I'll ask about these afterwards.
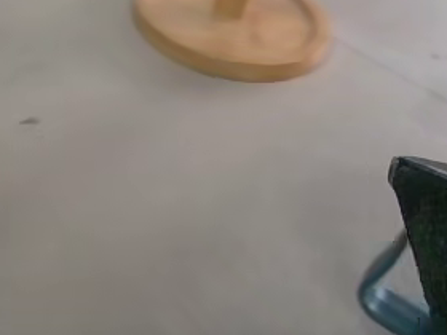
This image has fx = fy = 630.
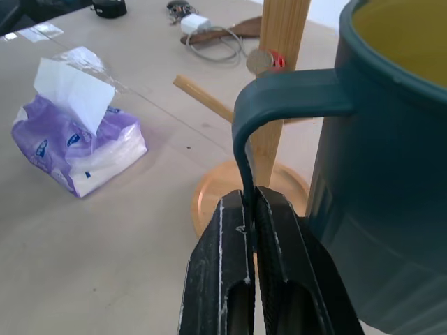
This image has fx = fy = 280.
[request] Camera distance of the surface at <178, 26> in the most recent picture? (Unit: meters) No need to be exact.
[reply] 0.52
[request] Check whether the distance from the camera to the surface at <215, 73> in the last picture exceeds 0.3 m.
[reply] yes
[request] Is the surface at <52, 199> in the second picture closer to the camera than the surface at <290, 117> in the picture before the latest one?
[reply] yes
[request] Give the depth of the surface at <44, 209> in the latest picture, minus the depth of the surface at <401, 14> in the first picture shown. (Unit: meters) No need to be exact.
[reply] -0.18
